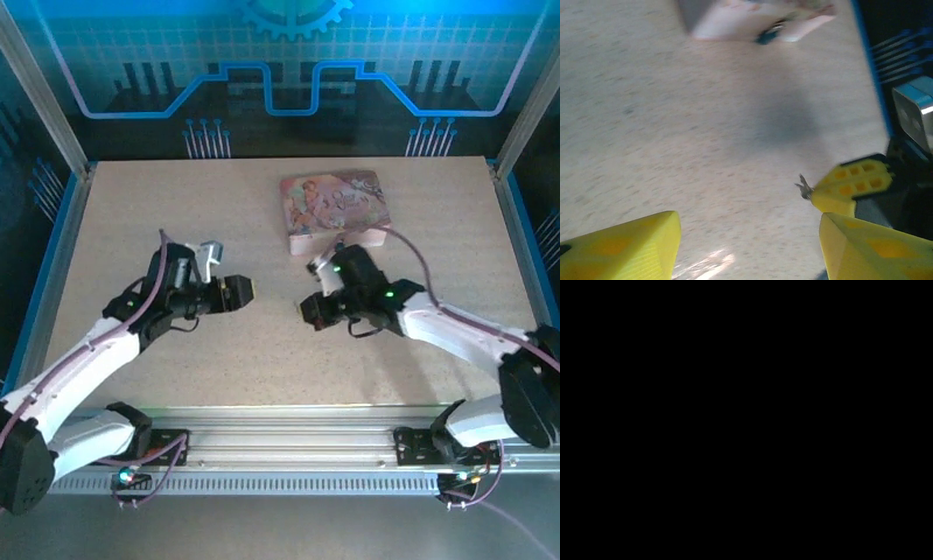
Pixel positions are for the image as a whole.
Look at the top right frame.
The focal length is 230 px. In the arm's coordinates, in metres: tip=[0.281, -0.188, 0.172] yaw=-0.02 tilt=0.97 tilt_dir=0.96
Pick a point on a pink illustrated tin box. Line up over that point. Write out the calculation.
Pink illustrated tin box: pixel (729, 20)
Spot straight below the gripper: (643, 211)
Error right in the image ≈ 0.057 m
Error up in the image ≈ 0.219 m
Image right, in the arm's axes = (cos(yaw), sin(yaw)) = (cos(-0.02), sin(-0.02)) = (1.000, -0.020)
Image up, in the arm's axes = (-sin(yaw), cos(yaw)) = (0.020, 1.000)
Move = error right * image right + error up * image up = 0.057 * (1.000, -0.020) + 0.219 * (0.020, 1.000) = (0.061, 0.218) m
New position = tip + move = (0.281, -0.188) + (0.061, 0.218) = (0.342, 0.030) m
Distance to move = sqrt(0.061^2 + 0.218^2) = 0.226 m
Lined up before moving (within 0.02 m)? 0.226 >= 0.02, so no
